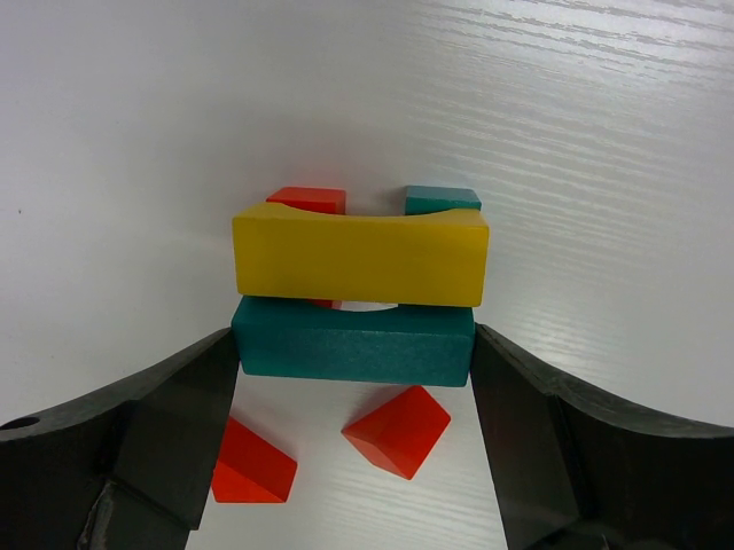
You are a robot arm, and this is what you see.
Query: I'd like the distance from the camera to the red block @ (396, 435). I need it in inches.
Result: Approximately 7.7 inches.
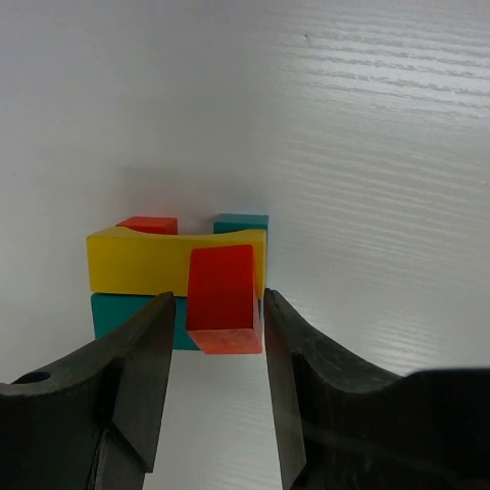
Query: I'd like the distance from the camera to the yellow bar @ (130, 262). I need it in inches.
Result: Approximately 6.7 inches.
